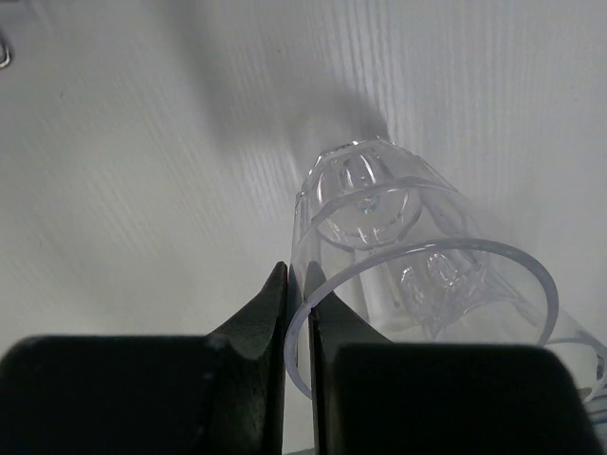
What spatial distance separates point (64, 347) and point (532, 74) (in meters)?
0.226

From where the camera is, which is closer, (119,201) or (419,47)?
(419,47)

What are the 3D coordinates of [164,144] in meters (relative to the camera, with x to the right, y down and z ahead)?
(-0.071, -0.042, 0.187)

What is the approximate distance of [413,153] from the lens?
0.205 metres

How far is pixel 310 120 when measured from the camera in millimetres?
189

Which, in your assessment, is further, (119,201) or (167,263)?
(167,263)

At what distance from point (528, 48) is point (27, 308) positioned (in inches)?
12.69

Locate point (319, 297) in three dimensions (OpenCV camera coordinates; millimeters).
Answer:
(4, 20, 107)

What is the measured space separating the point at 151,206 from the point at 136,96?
0.059 meters

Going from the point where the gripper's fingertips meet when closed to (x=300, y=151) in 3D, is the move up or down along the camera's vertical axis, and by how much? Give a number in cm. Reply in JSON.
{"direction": "up", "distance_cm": 5.8}

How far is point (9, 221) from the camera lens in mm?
199

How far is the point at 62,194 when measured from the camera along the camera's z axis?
19.5 centimetres

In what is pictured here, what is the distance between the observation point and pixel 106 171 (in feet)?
0.625

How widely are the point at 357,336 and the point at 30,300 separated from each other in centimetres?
23.7

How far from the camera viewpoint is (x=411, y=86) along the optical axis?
0.607 feet

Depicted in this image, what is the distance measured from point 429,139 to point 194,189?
13.0 centimetres

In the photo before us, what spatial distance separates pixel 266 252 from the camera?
0.755 feet

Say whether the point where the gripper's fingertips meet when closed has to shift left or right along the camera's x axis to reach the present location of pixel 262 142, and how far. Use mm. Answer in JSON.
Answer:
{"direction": "left", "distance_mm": 19}

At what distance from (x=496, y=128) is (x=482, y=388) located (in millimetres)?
205

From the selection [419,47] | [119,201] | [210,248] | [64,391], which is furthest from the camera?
[210,248]

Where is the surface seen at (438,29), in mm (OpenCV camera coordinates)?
(63, -92, 172)

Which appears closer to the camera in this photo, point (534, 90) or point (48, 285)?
point (534, 90)

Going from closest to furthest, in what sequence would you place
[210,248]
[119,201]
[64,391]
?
[64,391]
[119,201]
[210,248]

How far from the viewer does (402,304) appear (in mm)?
239

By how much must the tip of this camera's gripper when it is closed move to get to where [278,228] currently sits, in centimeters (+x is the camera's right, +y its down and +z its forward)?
(-1.3, -1.7, 7.2)

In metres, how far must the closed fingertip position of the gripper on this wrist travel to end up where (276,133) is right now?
0.079

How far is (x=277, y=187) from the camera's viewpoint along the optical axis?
207 millimetres
